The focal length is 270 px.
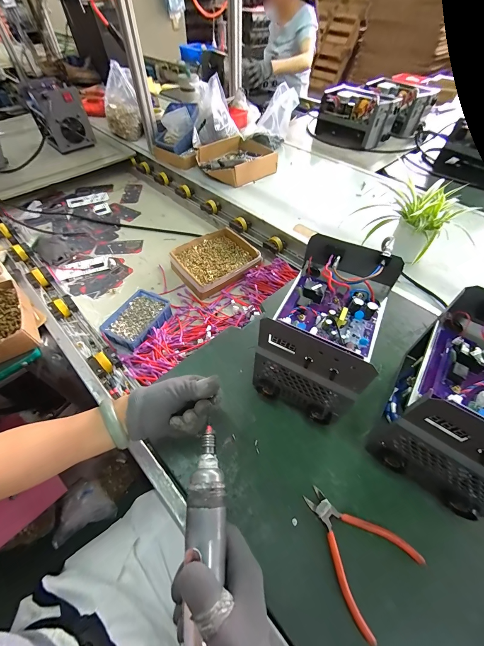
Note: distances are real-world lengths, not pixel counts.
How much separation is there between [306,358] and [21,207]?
4.074ft

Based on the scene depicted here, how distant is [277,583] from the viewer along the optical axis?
33.2 cm

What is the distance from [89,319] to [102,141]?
984mm

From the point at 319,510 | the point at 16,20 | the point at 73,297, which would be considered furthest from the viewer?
the point at 16,20

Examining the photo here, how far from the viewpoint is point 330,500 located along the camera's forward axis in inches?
14.91

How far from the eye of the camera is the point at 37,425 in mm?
352

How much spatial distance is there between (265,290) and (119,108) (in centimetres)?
114.0

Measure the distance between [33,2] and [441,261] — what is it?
2474mm

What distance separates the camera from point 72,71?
1.614 meters

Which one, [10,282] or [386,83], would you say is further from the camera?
[386,83]

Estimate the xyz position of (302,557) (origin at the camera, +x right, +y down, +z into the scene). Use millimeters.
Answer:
(77, 299, 345)

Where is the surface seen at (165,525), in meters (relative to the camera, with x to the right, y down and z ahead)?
(-0.127, 0.334, 0.447)

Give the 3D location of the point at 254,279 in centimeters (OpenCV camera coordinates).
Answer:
(3.5, -12.0, 75.2)

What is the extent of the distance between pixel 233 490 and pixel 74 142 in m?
1.434

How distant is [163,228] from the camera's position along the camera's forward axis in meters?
0.935

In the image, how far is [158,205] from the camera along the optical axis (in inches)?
39.79

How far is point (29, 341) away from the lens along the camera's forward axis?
0.524m

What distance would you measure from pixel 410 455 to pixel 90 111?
1.969 m

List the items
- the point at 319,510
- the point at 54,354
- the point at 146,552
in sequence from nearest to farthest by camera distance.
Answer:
the point at 319,510
the point at 146,552
the point at 54,354

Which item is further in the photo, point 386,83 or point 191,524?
point 386,83

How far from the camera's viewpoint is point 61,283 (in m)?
0.775

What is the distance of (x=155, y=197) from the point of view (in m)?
1.064

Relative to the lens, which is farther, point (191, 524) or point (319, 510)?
point (319, 510)
